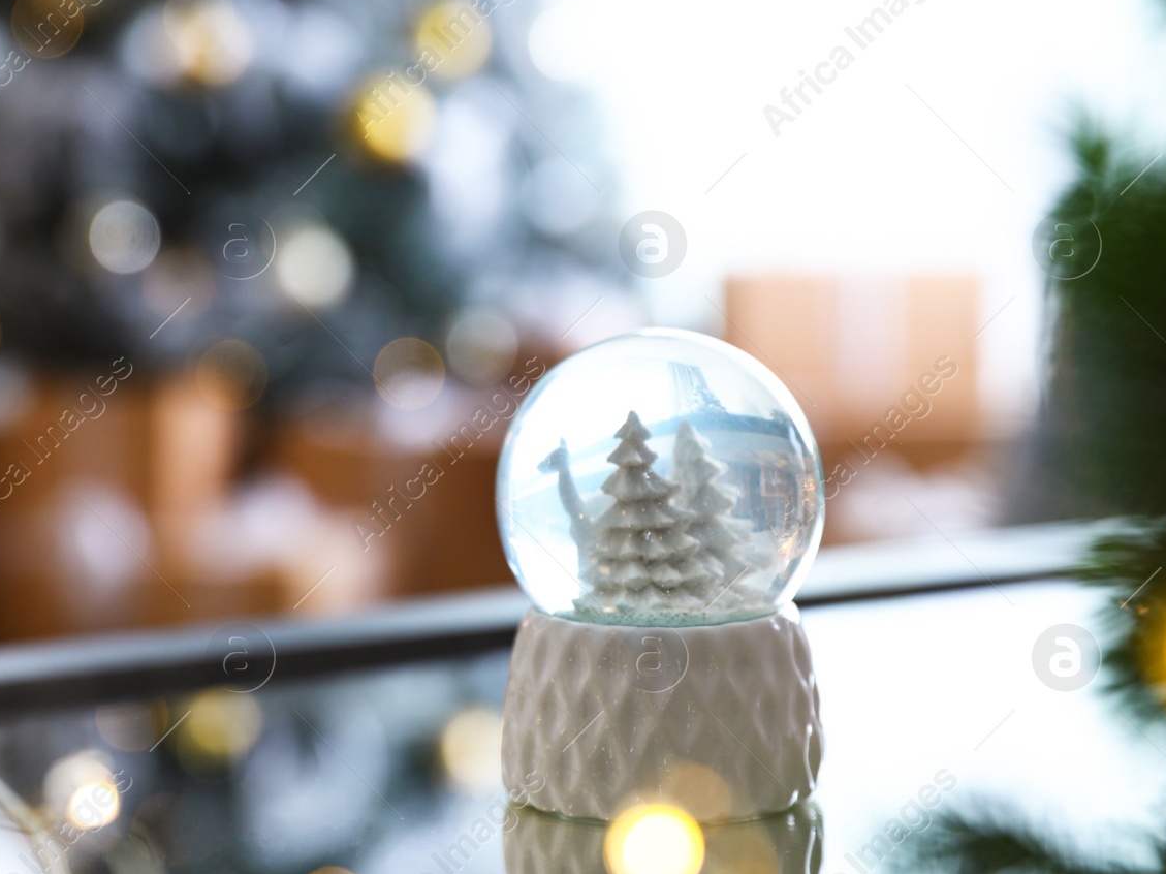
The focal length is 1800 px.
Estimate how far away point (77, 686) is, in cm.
43.2
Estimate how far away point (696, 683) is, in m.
0.35
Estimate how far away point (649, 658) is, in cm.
35.3
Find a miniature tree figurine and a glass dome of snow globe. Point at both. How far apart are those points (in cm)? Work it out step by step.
Miniature tree figurine: pixel (644, 540), depth ≈ 36.2 cm
Glass dome of snow globe: pixel (661, 485), depth ≈ 36.1 cm
Gap across the image ≈ 1.2 cm
Depth gap = 36.2 − 36.1 = 0.1 cm
Total distance = √(gap across the image² + depth gap²) = √(1.2² + 0.1²) = 1.2 cm
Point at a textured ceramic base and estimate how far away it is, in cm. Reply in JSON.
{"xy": [661, 718], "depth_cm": 35.0}
